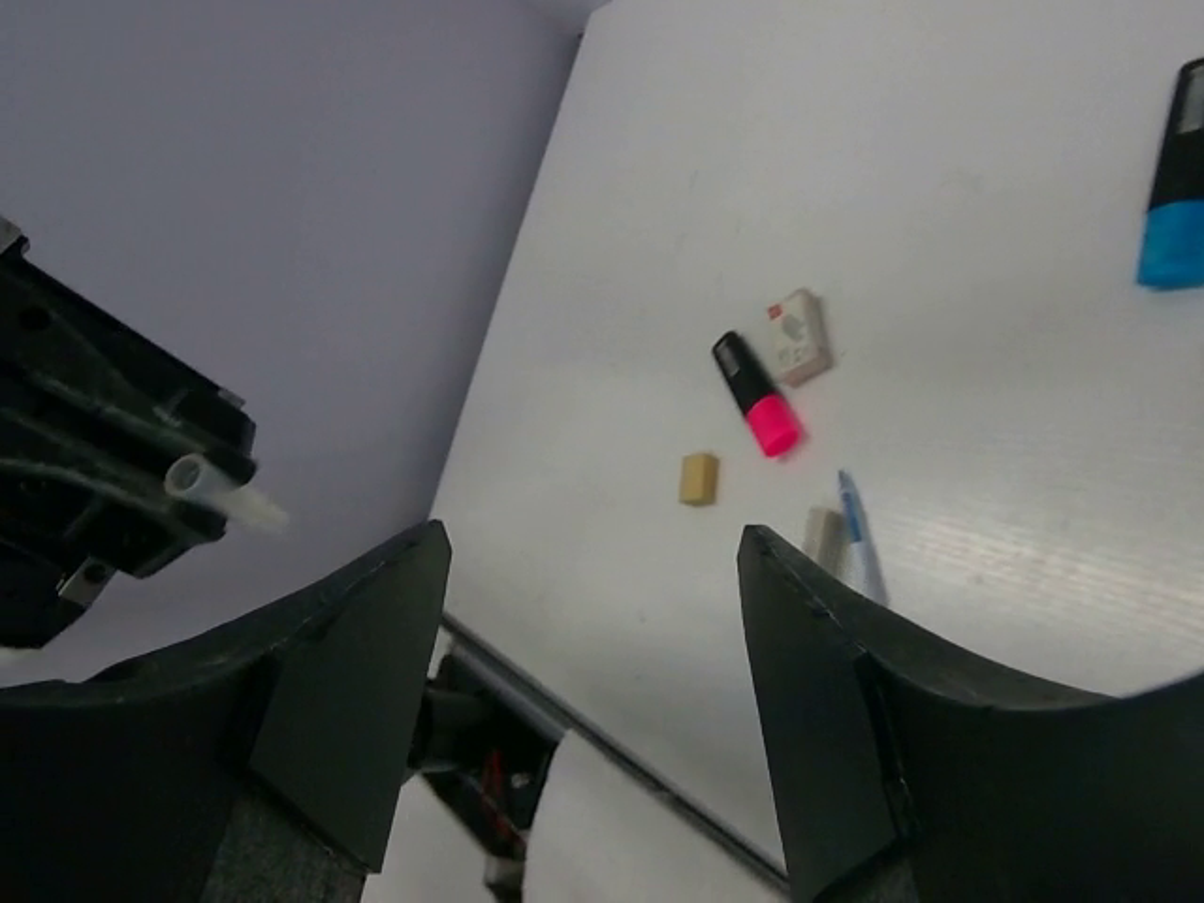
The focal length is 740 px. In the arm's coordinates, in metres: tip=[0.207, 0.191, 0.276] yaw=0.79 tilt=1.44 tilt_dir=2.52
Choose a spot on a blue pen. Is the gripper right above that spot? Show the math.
Blue pen: at (862, 559)
Where the gripper would land: (1104, 688)
Offset right in the picture ≈ -0.094 m
Offset up in the picture ≈ 0.078 m
Picture right, in the arm's axes = (cos(yaw), sin(yaw)) = (cos(0.79), sin(0.79)) = (0.704, 0.710)
Picture up, in the arm's axes = (-sin(yaw), cos(yaw)) = (-0.710, 0.704)
Move = offset right × picture right + offset up × picture up = -0.094 × (0.704, 0.710) + 0.078 × (-0.710, 0.704) = (-0.122, -0.012) m
Target = tip + move = (0.207, 0.191) + (-0.122, -0.012) = (0.085, 0.179) m
Distance to move = √((-0.122)² + (-0.012)²) = 0.123 m
Lined up (within 0.02 m)? 0.123 ≥ 0.02, so no
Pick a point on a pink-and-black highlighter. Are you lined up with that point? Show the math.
Pink-and-black highlighter: at (772, 422)
Where the gripper would land: (1104, 688)
Offset right in the picture ≈ -0.131 m
Offset up in the picture ≈ 0.172 m
Picture right, in the arm's axes = (cos(yaw), sin(yaw)) = (cos(0.79), sin(0.79)) = (0.704, 0.710)
Picture up, in the arm's axes = (-sin(yaw), cos(yaw)) = (-0.710, 0.704)
Move = offset right × picture right + offset up × picture up = -0.131 × (0.704, 0.710) + 0.172 × (-0.710, 0.704) = (-0.214, 0.028) m
Target = tip + move = (0.207, 0.191) + (-0.214, 0.028) = (-0.007, 0.219) m
Distance to move = √((-0.214)² + 0.028²) = 0.216 m
Lined up (within 0.02 m)? 0.216 ≥ 0.02, so no
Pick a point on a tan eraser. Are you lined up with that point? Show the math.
Tan eraser: at (700, 469)
Where the gripper would land: (1104, 688)
Offset right in the picture ≈ -0.195 m
Offset up in the picture ≈ 0.166 m
Picture right, in the arm's axes = (cos(yaw), sin(yaw)) = (cos(0.79), sin(0.79)) = (0.704, 0.710)
Picture up, in the arm's axes = (-sin(yaw), cos(yaw)) = (-0.710, 0.704)
Move = offset right × picture right + offset up × picture up = -0.195 × (0.704, 0.710) + 0.166 × (-0.710, 0.704) = (-0.255, -0.022) m
Target = tip + move = (0.207, 0.191) + (-0.255, -0.022) = (-0.048, 0.169) m
Distance to move = √((-0.255)² + (-0.022)²) = 0.256 m
Lined up (within 0.02 m)? 0.256 ≥ 0.02, so no
